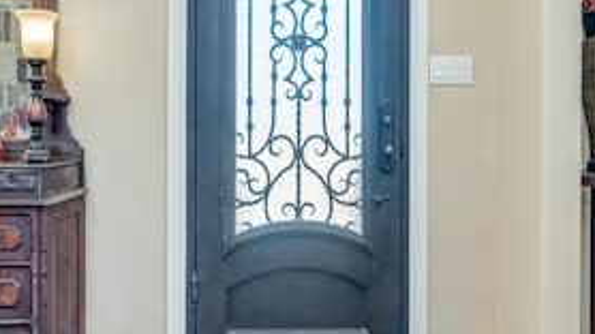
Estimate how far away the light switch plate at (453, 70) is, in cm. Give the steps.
Opposite edges: (428, 70), (474, 70)
True size ≈ 19.5 cm
Size in the image = 474 - 428 = 46 px
Focal length ≈ 740 px
Distance = focal length × true size / size in the image = 740 × 19.5 / 46 = 313.7 cm
